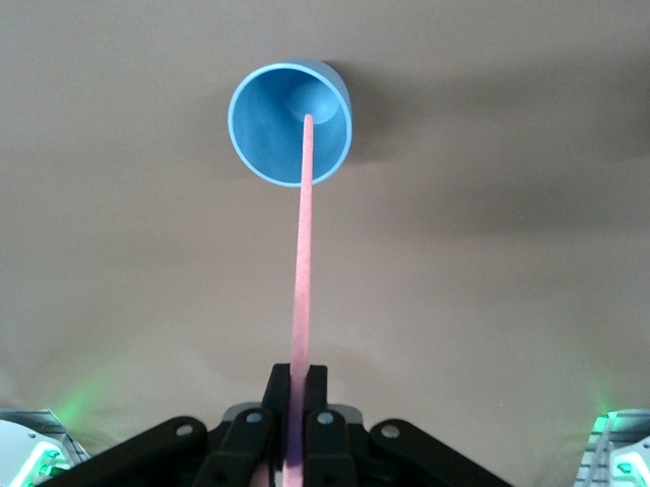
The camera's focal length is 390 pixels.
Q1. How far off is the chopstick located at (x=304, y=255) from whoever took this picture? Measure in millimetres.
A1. about 168 millimetres

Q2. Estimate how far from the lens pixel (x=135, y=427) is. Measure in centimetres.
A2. about 64.5 centimetres

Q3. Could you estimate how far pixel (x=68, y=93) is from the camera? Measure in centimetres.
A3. about 35.2 centimetres

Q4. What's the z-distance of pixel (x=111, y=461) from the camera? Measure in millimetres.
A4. about 98 millimetres

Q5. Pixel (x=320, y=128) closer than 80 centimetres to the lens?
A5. yes

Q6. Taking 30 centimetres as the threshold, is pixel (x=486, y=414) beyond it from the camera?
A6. yes

